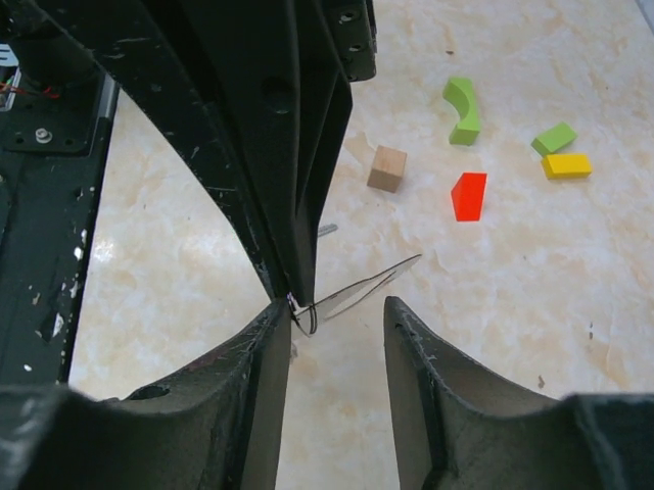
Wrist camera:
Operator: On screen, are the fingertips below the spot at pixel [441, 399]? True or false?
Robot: False.
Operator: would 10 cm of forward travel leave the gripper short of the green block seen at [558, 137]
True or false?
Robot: True.
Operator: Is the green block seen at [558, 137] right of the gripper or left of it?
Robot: right
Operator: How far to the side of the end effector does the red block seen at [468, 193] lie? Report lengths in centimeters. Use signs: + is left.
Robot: -12
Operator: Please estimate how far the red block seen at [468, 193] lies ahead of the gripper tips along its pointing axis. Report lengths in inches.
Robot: 9
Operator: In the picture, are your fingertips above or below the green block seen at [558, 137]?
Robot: Below.
